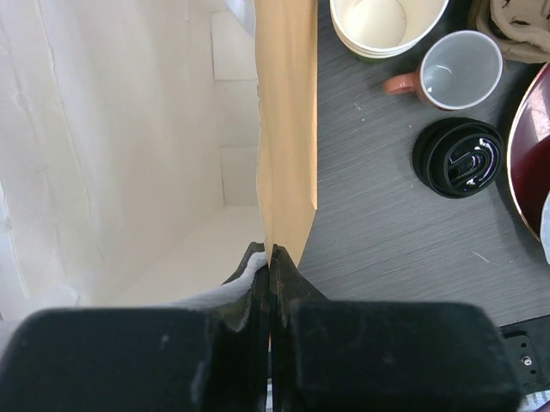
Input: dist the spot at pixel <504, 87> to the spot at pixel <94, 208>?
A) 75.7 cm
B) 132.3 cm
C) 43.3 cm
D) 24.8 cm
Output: C
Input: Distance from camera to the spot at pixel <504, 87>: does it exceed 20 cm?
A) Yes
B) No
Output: A
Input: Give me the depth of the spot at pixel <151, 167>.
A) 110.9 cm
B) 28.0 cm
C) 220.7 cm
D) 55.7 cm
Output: B
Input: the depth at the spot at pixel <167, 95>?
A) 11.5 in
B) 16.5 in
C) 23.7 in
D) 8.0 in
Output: A
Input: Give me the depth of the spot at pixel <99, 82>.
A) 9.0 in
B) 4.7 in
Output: A
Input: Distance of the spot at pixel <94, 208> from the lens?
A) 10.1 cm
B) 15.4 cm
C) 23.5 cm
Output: C
